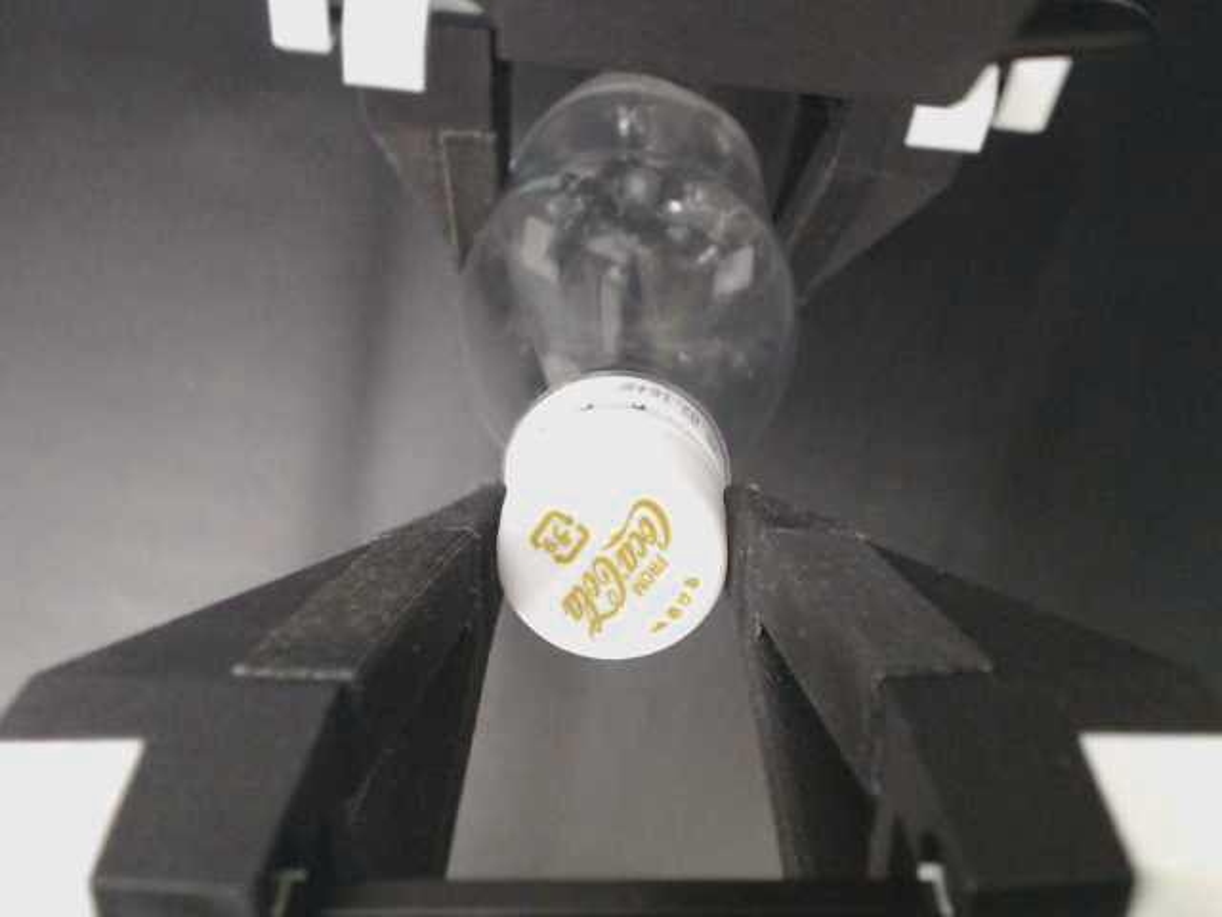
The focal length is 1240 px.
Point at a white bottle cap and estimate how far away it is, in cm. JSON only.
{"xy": [617, 467], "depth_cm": 14.9}
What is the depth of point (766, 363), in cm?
21.7
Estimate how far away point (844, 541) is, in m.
0.124
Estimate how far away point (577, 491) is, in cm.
15.0
